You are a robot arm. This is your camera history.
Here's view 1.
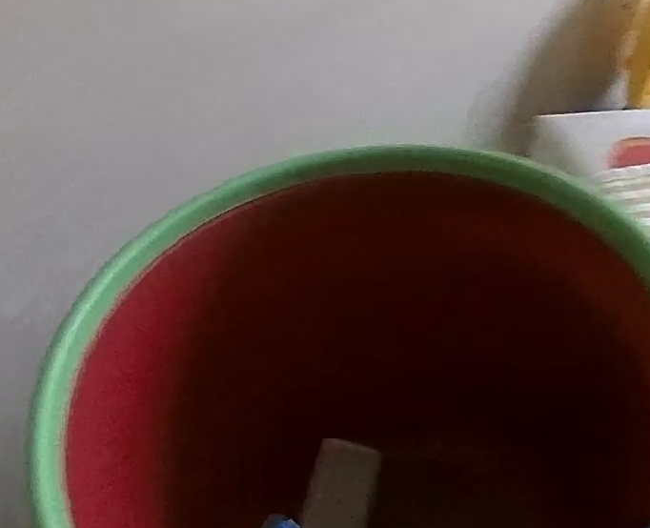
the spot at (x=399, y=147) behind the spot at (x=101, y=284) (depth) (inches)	1.4
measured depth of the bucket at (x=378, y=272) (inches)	11.6
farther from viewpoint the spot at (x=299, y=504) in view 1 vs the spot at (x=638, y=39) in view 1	spot at (x=638, y=39) in view 1
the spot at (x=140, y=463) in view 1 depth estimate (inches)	9.4
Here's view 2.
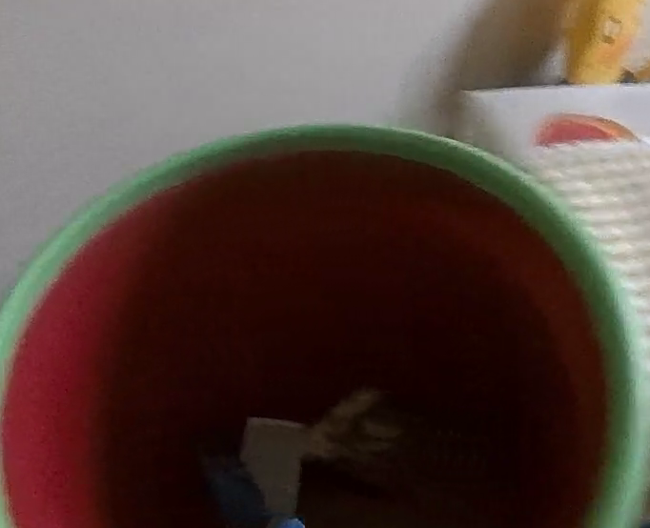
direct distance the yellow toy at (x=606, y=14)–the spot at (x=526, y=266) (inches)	20.4
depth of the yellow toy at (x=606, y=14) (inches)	23.0
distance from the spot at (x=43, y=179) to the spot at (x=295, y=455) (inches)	10.7
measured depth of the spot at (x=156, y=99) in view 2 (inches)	16.9
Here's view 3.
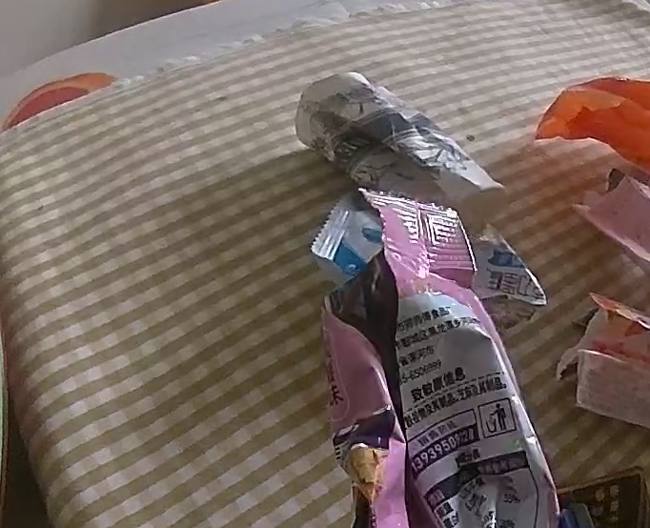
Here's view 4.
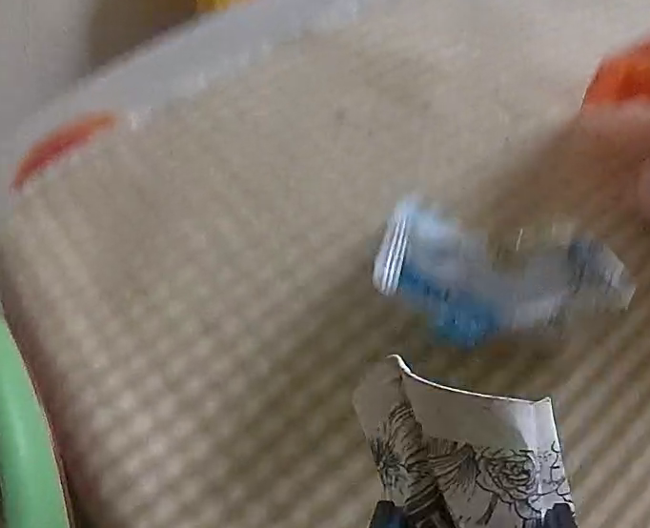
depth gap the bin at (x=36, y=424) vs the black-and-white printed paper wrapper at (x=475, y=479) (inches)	2.7
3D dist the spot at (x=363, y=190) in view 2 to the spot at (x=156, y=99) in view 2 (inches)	9.4
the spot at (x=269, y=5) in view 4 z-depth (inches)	12.8
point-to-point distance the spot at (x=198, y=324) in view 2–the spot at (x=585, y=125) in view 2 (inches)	9.3
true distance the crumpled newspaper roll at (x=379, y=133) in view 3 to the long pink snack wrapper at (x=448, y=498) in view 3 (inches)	6.5
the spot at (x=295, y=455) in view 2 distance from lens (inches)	14.3
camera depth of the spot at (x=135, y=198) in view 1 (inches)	17.1
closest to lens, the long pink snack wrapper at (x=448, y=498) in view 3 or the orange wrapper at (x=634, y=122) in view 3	long pink snack wrapper
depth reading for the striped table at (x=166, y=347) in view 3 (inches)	8.6
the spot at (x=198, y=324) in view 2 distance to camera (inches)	12.4
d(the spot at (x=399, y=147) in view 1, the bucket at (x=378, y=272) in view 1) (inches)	2.7
